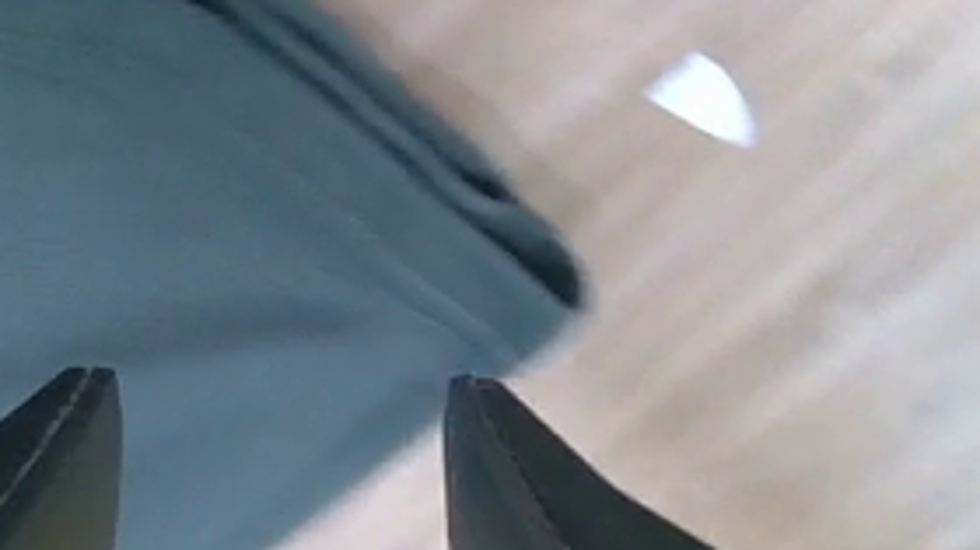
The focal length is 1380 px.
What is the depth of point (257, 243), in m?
0.202
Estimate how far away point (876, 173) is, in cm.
19.6
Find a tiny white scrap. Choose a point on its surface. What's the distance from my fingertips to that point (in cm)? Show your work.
Where the fingertips would meet: at (273, 402), depth: about 14.9 cm
Tiny white scrap: at (694, 89), depth: about 19.0 cm
Forward = object depth - fingertip depth = 19.0 - 14.9 = 4.1 cm
Right of the fingertips: about 5.8 cm
Down from the fingertips: about -3.8 cm
Straight-line distance = sqrt(forward^2 + right^2 + down^2) = sqrt(4.1^2 + 5.8^2 + (-3.8)^2) = 8.1 cm
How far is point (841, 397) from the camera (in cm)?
21.6
